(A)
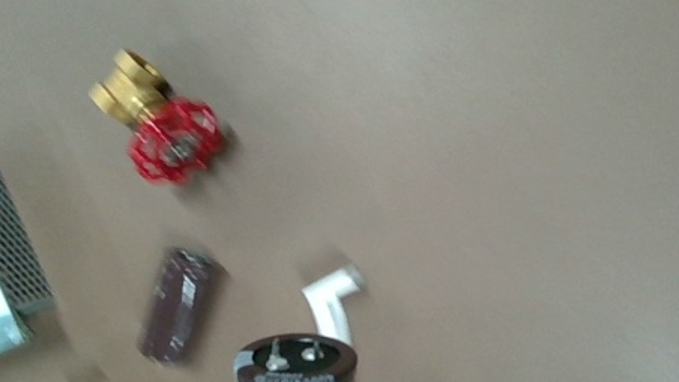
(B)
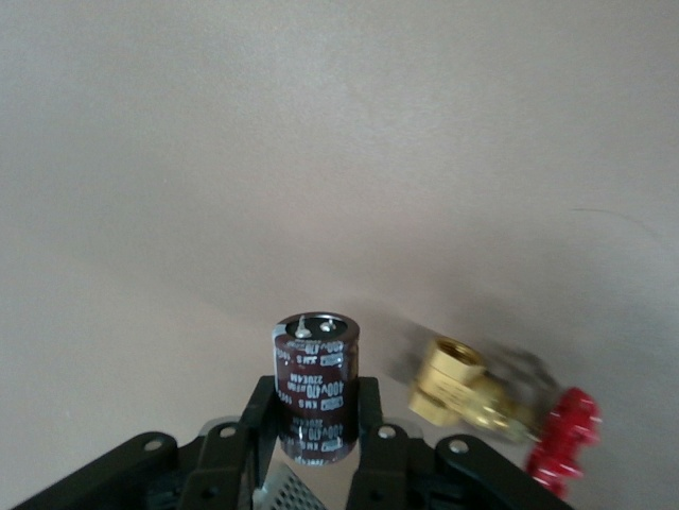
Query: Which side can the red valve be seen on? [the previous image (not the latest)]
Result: left
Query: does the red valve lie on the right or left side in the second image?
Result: right
